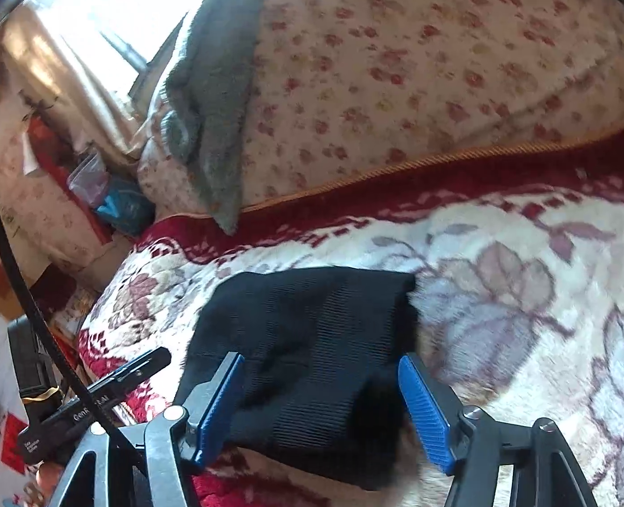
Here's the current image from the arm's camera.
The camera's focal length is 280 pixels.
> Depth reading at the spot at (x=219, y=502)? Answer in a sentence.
It's roughly 174 millimetres from the lens.
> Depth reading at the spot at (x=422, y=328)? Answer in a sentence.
It's roughly 185 millimetres from the lens.
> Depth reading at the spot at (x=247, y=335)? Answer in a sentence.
It's roughly 200 millimetres from the lens.
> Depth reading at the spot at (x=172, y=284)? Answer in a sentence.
It's roughly 617 millimetres from the lens.
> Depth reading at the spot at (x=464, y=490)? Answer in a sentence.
It's roughly 38 millimetres from the lens.
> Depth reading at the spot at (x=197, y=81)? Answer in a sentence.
It's roughly 509 millimetres from the lens.
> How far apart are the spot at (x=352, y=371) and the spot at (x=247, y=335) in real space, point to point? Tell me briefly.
94 millimetres or so.
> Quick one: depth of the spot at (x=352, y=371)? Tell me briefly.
Maybe 141 millimetres.
